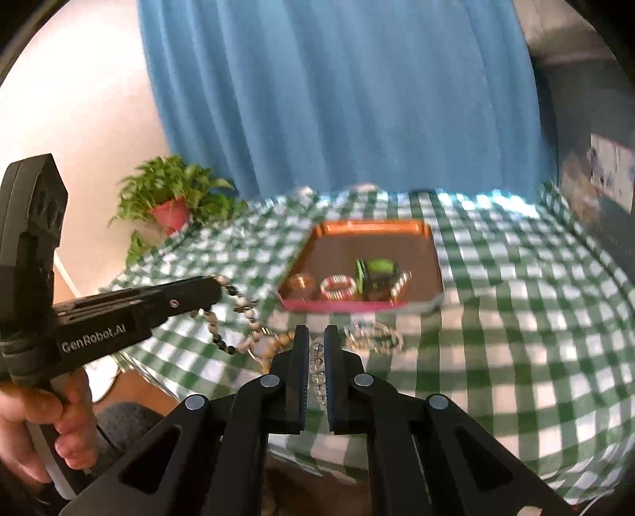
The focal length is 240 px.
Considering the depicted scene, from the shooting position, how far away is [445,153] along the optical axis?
19.27 inches

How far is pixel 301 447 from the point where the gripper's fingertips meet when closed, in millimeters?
152

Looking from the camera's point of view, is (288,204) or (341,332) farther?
(288,204)

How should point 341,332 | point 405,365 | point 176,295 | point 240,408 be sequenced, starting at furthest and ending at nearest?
point 341,332, point 405,365, point 176,295, point 240,408

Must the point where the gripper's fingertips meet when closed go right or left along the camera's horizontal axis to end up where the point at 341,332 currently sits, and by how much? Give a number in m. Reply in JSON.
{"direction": "right", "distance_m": 0.031}

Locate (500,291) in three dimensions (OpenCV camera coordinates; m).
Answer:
(0.263, 0.032, 0.275)

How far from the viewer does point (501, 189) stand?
1.560ft

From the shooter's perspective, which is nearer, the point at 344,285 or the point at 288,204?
the point at 344,285

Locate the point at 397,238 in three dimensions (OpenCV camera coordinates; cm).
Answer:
(16.2, -6.3, 47.0)

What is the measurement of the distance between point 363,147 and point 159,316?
26.38 inches

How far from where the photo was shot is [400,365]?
24.7 centimetres

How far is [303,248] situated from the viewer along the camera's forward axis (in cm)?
47.7

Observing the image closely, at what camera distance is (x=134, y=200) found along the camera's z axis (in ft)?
1.926

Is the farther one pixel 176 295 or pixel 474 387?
pixel 474 387

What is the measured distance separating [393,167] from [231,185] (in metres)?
0.518

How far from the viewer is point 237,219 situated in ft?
2.424

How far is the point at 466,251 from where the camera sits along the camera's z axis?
1.242 feet

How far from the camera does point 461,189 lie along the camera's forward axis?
0.528 m

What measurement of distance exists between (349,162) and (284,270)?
16.50 inches

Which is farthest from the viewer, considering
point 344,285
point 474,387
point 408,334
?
point 344,285

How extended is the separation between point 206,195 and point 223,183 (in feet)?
0.260

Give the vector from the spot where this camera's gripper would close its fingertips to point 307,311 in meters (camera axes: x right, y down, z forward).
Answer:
(-0.014, 0.023, 0.217)

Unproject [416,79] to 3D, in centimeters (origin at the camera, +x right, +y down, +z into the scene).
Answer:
(23.4, -44.4, 40.7)

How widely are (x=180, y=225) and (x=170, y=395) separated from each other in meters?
0.588

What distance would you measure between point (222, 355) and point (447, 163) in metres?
0.630

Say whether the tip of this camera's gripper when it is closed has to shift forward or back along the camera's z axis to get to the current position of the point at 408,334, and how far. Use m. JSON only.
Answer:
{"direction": "forward", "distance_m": 0.145}

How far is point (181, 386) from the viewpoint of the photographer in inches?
10.71
